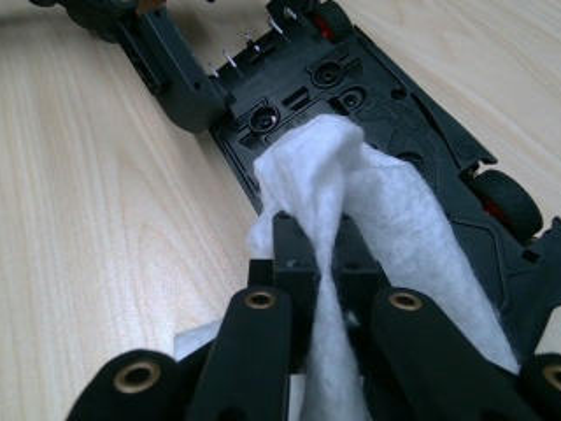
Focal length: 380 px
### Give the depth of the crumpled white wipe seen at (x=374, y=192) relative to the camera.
9.2 cm from the camera.

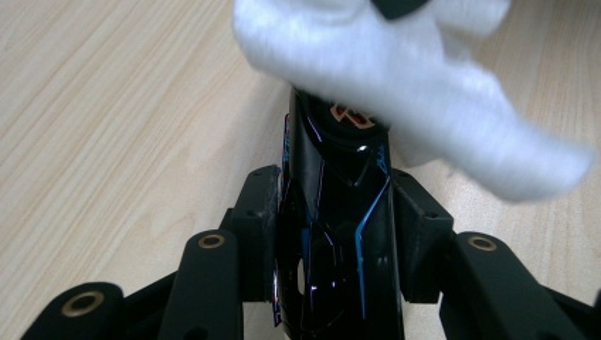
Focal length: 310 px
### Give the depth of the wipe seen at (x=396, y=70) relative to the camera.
9.0 cm from the camera.

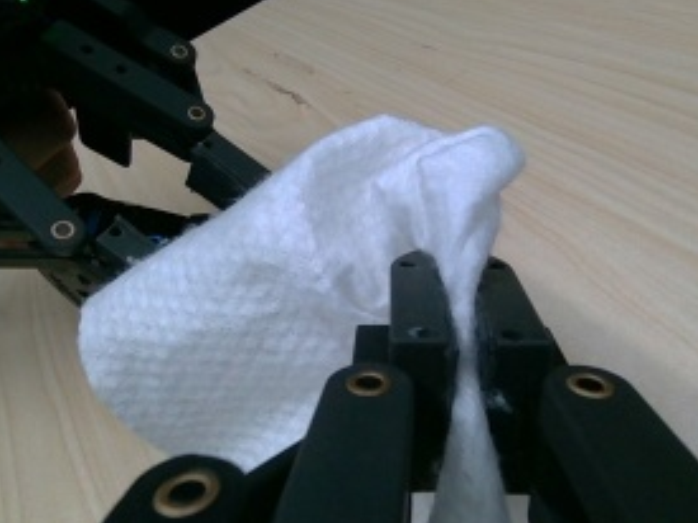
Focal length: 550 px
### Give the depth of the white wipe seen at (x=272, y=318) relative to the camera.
11.0 cm from the camera.

